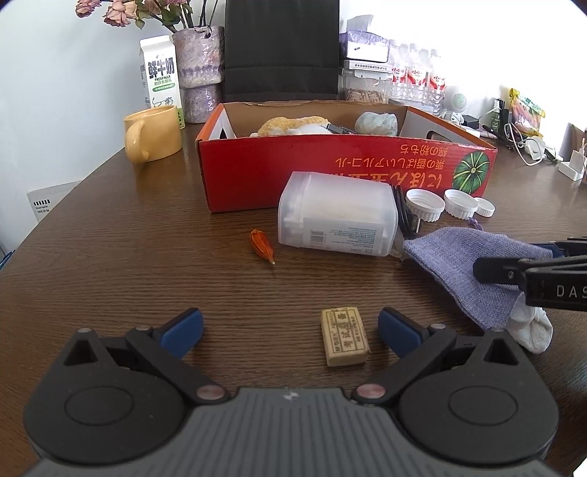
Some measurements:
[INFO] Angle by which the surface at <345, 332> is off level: 3 degrees
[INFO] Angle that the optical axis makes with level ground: 37 degrees
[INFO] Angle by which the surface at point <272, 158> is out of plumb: 3 degrees
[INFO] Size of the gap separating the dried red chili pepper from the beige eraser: 0.059 meters
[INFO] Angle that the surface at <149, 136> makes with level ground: 84 degrees
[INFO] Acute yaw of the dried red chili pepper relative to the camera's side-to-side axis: 63 degrees
